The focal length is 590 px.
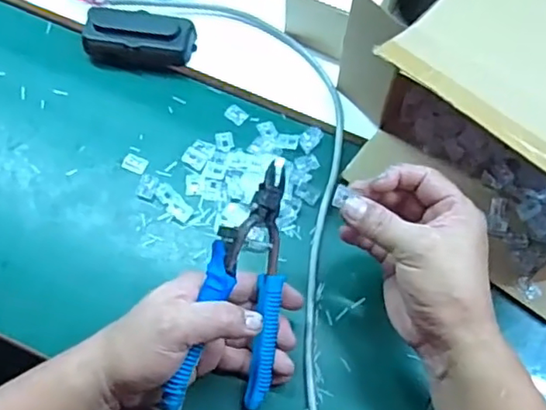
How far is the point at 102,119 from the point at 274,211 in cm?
23.2

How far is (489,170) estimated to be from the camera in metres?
0.54

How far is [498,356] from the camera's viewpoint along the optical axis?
37.6 cm

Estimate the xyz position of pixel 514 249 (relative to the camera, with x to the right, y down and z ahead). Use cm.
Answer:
(21.1, 3.9, 51.2)

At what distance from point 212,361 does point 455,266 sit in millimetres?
201

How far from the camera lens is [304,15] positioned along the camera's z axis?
0.59 meters

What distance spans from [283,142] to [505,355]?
0.28m

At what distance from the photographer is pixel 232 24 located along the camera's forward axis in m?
0.63

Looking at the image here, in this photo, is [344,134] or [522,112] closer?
[522,112]

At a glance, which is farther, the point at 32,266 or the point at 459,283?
the point at 32,266

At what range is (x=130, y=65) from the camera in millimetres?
602

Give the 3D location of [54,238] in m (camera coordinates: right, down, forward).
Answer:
(-0.191, 0.030, 0.521)

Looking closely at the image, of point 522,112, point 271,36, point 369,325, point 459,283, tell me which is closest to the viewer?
point 459,283

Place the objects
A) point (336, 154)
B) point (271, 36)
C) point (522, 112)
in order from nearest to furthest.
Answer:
1. point (522, 112)
2. point (336, 154)
3. point (271, 36)

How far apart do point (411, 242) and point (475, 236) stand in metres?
0.05

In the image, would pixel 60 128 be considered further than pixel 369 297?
Yes

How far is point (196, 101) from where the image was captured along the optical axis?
0.59m

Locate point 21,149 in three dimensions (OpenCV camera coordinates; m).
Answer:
(-0.236, -0.051, 0.565)

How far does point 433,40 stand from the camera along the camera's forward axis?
0.46 meters

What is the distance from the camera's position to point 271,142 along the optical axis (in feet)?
1.85

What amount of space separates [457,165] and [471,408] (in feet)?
0.79

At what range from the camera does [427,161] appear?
0.55 metres

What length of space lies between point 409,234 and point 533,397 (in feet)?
0.43
